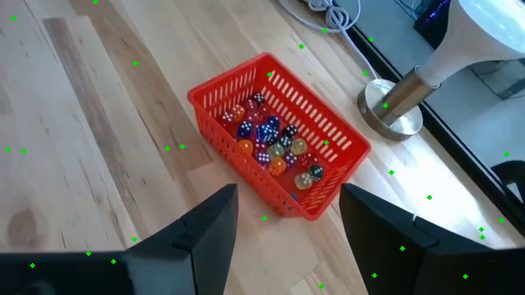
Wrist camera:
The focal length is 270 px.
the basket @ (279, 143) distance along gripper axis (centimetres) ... 17.4
